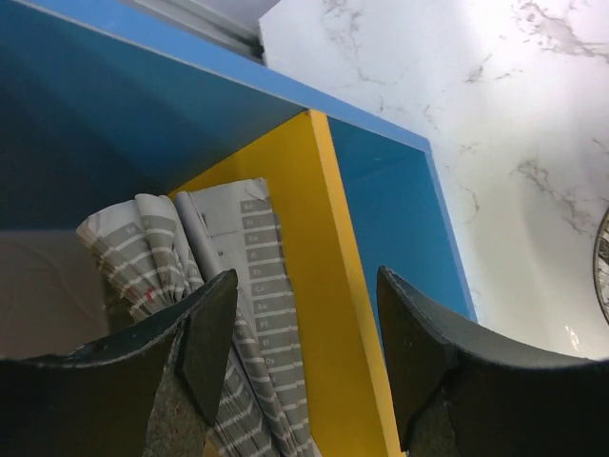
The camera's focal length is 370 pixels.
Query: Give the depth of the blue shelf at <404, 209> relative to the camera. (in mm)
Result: 274 mm
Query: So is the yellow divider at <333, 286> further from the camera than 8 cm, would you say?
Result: Yes
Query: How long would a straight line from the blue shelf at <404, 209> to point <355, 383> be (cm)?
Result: 15.3 cm
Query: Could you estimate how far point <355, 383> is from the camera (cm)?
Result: 15.1 cm
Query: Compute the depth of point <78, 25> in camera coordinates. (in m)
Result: 0.093 m
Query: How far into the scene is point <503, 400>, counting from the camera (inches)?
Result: 2.1 in
